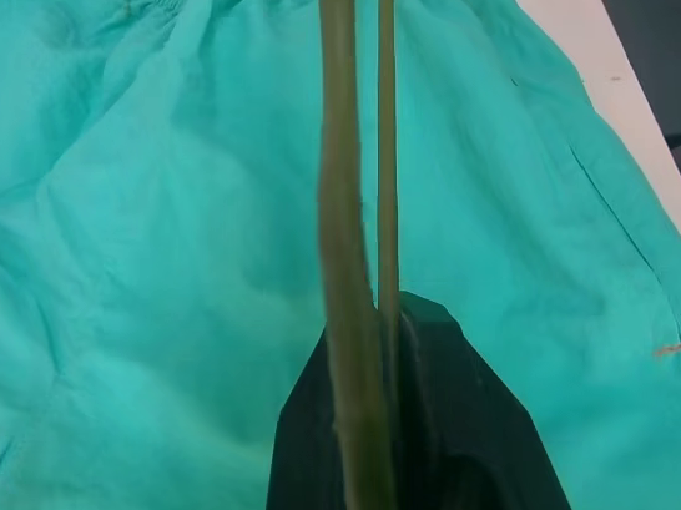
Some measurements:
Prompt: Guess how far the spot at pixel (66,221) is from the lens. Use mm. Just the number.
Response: 203

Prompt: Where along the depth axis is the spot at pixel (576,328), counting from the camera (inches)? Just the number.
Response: 6.5

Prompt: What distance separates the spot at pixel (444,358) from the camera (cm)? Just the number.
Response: 7.0

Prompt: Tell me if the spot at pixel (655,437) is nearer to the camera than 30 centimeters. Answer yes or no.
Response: Yes.

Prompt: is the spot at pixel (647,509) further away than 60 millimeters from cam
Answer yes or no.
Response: Yes.

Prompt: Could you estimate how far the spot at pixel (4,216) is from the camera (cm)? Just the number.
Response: 21.6

